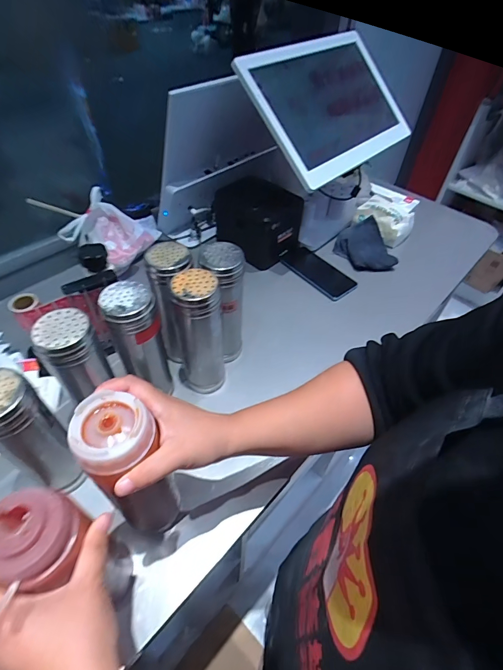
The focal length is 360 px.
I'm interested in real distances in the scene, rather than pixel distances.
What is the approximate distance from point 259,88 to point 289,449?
590 mm

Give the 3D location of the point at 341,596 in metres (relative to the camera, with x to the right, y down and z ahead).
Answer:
(0.060, 0.174, 0.238)

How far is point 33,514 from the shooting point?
0.248m

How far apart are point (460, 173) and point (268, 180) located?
131.7 cm

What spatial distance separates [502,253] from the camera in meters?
1.696

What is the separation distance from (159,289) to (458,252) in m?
0.700

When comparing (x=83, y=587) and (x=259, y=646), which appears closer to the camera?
(x=83, y=587)

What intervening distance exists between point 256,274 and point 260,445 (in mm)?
474

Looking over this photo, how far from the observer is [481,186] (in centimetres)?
162.8

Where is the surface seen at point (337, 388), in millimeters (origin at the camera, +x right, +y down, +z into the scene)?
(90, 56, 378)

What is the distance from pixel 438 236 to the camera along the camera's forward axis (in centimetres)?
84.6

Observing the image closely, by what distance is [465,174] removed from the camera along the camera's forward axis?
5.360ft

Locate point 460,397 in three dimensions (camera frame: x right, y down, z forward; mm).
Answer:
(141, 42, 242)

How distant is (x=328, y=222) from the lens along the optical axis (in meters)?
0.868

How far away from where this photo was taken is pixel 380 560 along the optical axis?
19.5 cm

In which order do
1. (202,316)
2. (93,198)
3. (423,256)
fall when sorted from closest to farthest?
(202,316), (93,198), (423,256)

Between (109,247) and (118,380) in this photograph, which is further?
(109,247)

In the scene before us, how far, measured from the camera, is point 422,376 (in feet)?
1.047

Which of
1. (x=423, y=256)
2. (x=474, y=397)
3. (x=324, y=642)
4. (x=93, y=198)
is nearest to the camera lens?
(x=474, y=397)

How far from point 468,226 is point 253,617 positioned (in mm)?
1218

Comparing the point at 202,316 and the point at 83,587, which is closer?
the point at 83,587

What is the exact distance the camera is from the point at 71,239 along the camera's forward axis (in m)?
0.730

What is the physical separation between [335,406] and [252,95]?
54.3 centimetres
